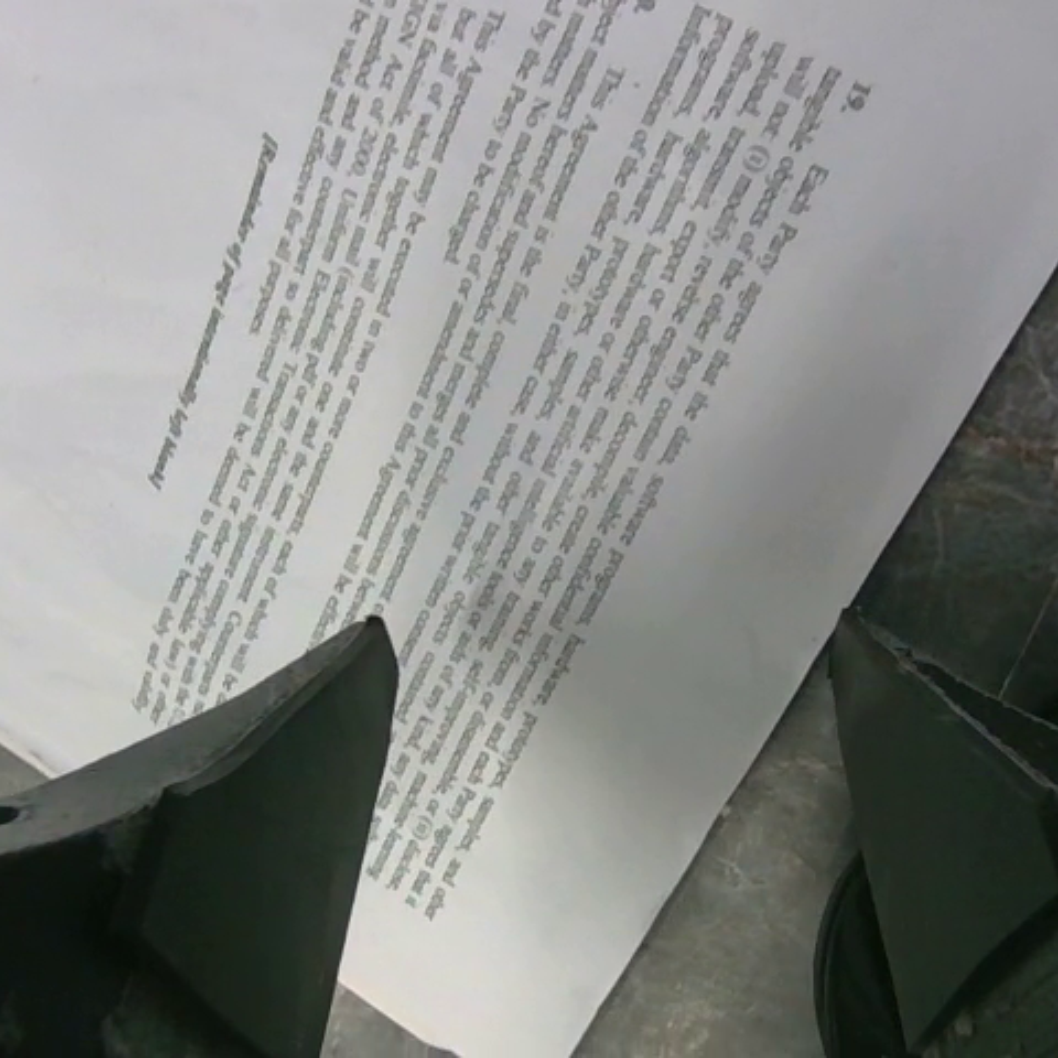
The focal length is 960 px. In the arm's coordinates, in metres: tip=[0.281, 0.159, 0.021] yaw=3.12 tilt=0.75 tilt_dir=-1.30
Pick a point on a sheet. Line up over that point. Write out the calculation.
Sheet: pixel (258, 320)
Going straight down, the gripper lands at: (631, 619)
Error right in the picture ≈ -0.068 m
Error up in the picture ≈ 0.050 m
Picture right, in the arm's axes = (cos(yaw), sin(yaw)) = (cos(3.12), sin(3.12)) = (-1.000, 0.022)
Picture up, in the arm's axes = (-sin(yaw), cos(yaw)) = (-0.022, -1.000)
Move = error right × picture right + error up × picture up = -0.068 × (-1.000, 0.022) + 0.050 × (-0.022, -1.000) = (0.067, -0.051) m
New position = tip + move = (0.281, 0.159) + (0.067, -0.051) = (0.348, 0.108) m
Distance to move = √(0.067² + (-0.051)²) = 0.084 m
Lined up before the move (within 0.02 m)? 0.084 ≥ 0.02, so no
